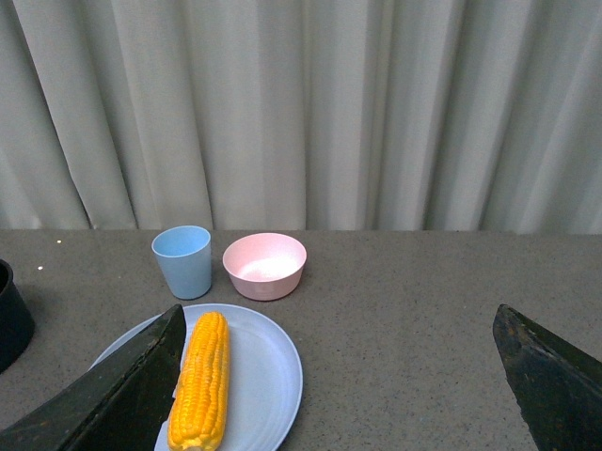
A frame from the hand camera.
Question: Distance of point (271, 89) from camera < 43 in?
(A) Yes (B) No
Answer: A

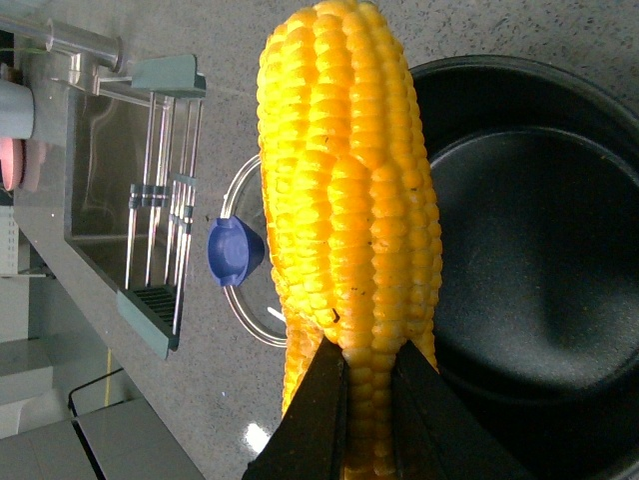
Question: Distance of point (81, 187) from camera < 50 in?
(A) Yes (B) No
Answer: A

